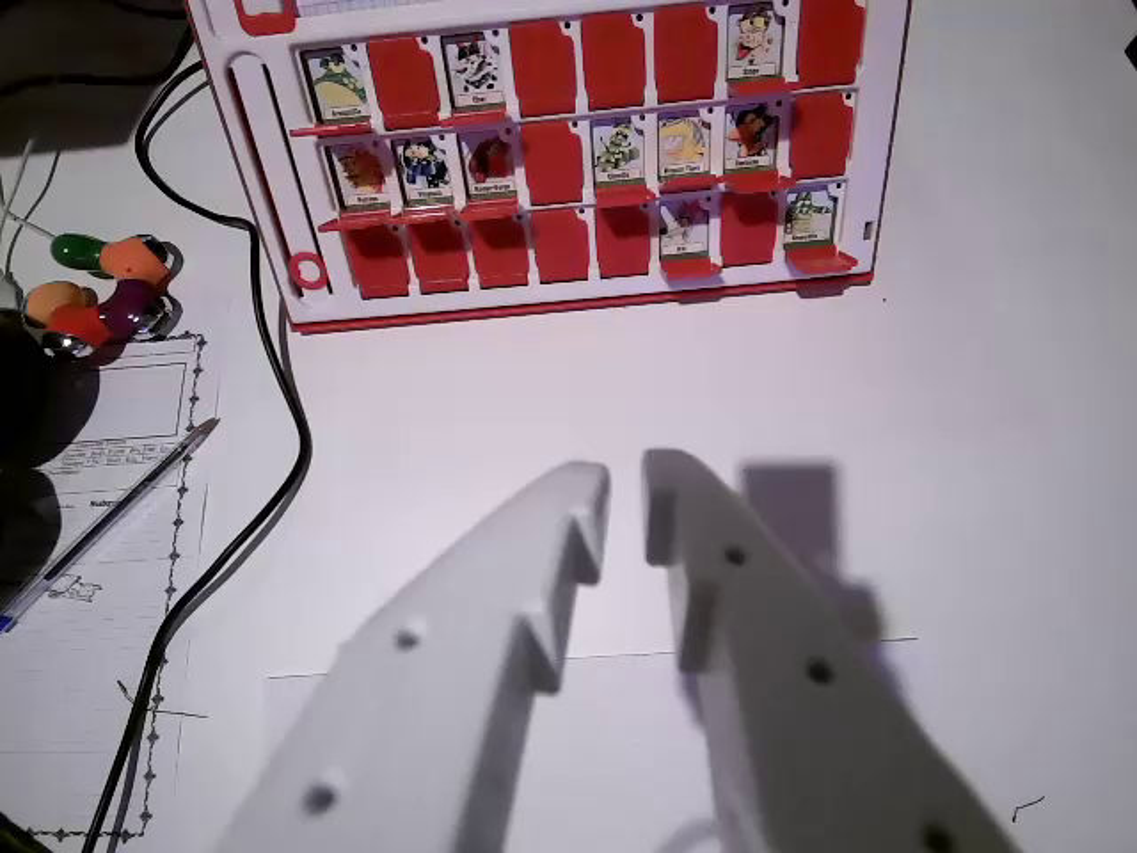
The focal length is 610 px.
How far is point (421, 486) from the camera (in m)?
0.309
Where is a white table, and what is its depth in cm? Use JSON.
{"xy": [995, 409], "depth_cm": 30.5}
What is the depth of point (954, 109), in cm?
35.5
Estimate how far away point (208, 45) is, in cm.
26.5
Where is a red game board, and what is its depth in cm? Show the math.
Position in the image: (569, 159)
Opposite edges: (238, 165), (887, 165)
Size in the image = 887 - 238 = 649 px
Real size ~ 30.4 cm
Depth = focal length * real size / size in the image = 610 * 30.4 / 649 = 28.6 cm
